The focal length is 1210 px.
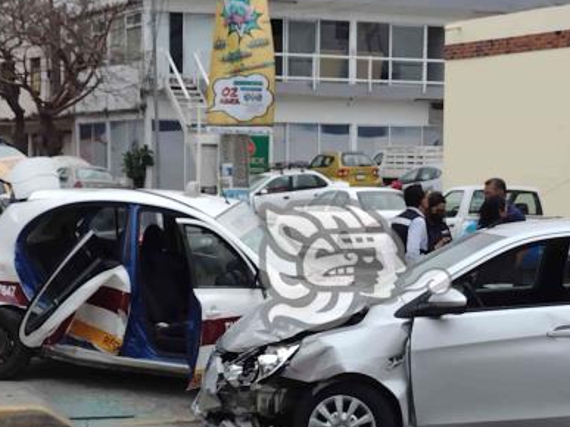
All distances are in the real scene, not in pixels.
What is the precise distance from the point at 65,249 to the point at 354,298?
154 inches

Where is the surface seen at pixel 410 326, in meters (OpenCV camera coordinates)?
(0.79, 0.71, 7.58)

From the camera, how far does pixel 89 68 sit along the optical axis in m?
41.5

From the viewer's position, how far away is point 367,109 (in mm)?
45005

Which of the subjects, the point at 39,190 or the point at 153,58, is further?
the point at 153,58

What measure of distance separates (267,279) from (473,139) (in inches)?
622

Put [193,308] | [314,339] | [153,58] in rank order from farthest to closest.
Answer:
[153,58] > [193,308] > [314,339]

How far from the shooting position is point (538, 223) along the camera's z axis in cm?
820

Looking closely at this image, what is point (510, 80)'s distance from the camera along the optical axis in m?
23.4

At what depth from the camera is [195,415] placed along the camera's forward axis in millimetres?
8858

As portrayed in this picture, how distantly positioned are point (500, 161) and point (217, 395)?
16686 mm

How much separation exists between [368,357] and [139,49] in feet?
116

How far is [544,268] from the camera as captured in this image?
26.3 ft

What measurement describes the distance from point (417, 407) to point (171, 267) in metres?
3.59

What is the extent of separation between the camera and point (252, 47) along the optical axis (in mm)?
15320

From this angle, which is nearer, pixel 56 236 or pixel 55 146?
pixel 56 236

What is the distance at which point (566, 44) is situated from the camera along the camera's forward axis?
22.1 metres

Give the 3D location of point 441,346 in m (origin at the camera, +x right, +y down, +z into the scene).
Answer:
(0.97, 0.83, 7.52)

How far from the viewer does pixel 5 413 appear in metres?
9.16

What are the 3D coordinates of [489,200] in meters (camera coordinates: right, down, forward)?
(2.01, -0.12, 11.83)

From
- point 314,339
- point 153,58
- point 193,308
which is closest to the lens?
point 314,339

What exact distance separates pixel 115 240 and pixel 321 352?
3.44 metres

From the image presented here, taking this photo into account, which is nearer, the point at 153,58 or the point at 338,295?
the point at 338,295
